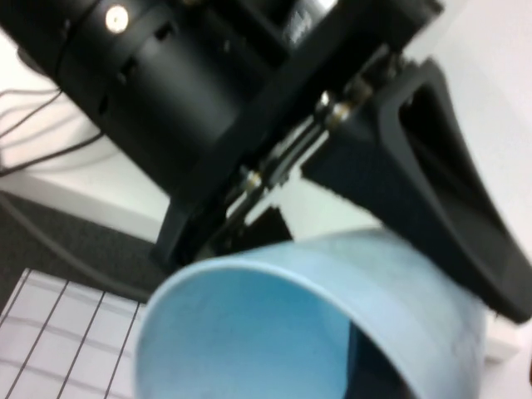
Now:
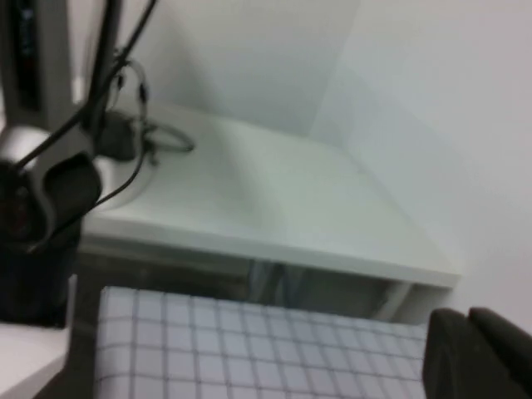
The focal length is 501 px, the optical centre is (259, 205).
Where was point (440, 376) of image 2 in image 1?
on the gripper
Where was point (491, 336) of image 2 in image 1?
on the gripper
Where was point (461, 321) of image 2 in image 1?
on the gripper
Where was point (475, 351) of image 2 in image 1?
on the gripper
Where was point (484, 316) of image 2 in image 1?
on the gripper
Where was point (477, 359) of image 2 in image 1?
on the gripper
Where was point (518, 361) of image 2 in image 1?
on the gripper
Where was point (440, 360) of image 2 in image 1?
on the gripper
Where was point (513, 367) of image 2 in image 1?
on the gripper
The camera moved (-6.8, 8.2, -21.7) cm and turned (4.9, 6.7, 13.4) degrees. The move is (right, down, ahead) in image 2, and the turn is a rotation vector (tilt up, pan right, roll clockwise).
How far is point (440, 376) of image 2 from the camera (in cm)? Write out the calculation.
Same point in image 1: it moves with the camera, so can't triangulate
Depth by eye ~ 10.1 cm
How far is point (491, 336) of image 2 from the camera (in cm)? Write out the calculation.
Same point in image 1: it moves with the camera, so can't triangulate
Depth by eye ~ 9.8 cm
